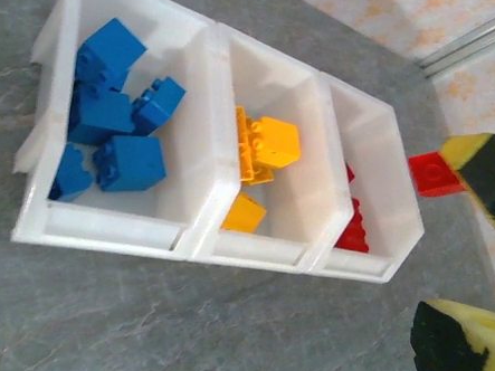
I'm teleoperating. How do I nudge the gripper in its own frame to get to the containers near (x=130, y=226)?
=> 4.1 cm left, 8.7 cm down, 16.4 cm forward.
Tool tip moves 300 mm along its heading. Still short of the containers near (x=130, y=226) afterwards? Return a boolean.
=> False
